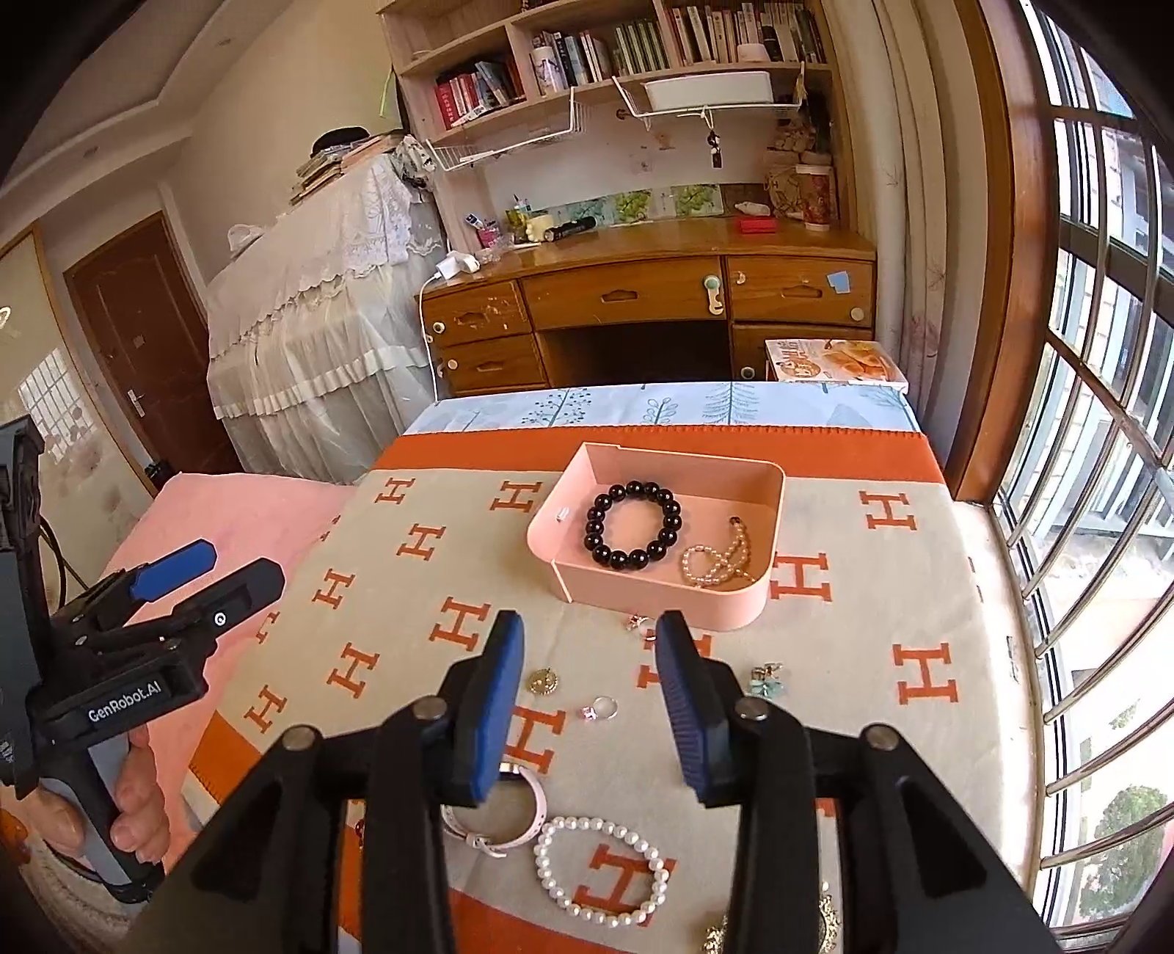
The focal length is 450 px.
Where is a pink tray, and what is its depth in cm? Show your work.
Pixel: (715, 488)
Edge pixels: (536, 513), (772, 551)
Apparent size = √((772 - 536)² + (551 - 513)²) = 239 px
Physical size ≈ 18.4 cm
Depth = focal length · physical size / apparent size = 450 · 18.4 / 239 = 34.6 cm
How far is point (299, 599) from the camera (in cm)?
40.6
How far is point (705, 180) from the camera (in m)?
1.089
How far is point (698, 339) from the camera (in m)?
1.165
